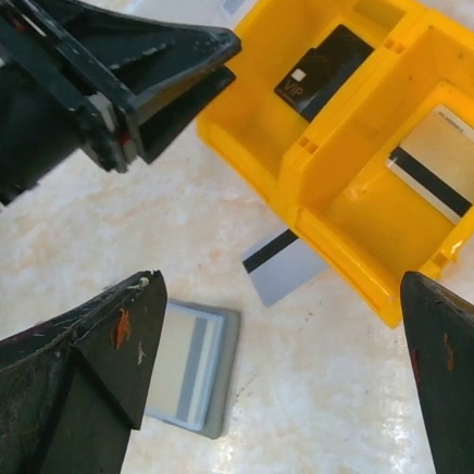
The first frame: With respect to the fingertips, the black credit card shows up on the right side of the frame.
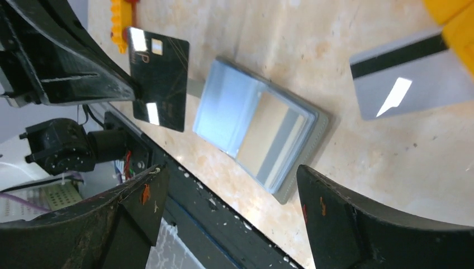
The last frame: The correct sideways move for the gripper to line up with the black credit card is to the left.
